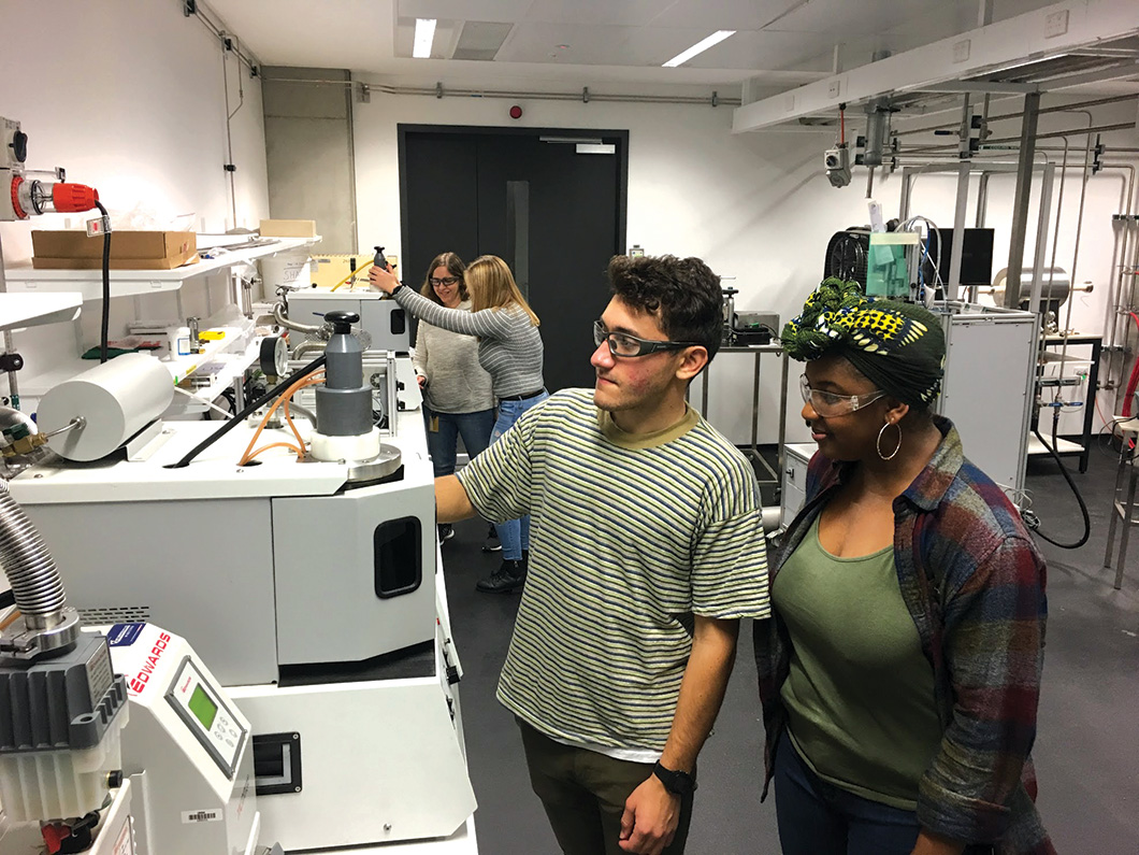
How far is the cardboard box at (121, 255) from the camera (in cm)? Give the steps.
Opposite edges: (33, 250), (197, 250)
Physical span ≈ 35.6 cm
Span in pixels = 197 - 33 = 164 px
Focal length ≈ 820 px
Depth = focal length × physical span / span in pixels = 820 × 35.6 / 164 = 178.0 cm
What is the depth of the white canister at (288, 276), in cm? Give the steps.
Opposite edges: (261, 279), (310, 265)
Physical span ≈ 27.4 cm
Span in pixels = √((310 - 261)² + (279 - 265)²) = 51 px
Depth = focal length × physical span / span in pixels = 820 × 27.4 / 51 = 440.5 cm
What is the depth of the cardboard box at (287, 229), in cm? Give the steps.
Opposite edges: (259, 228), (316, 228)
Physical span ≈ 27.2 cm
Span in pixels = 316 - 259 = 57 px
Depth = focal length × physical span / span in pixels = 820 × 27.2 / 57 = 391.3 cm
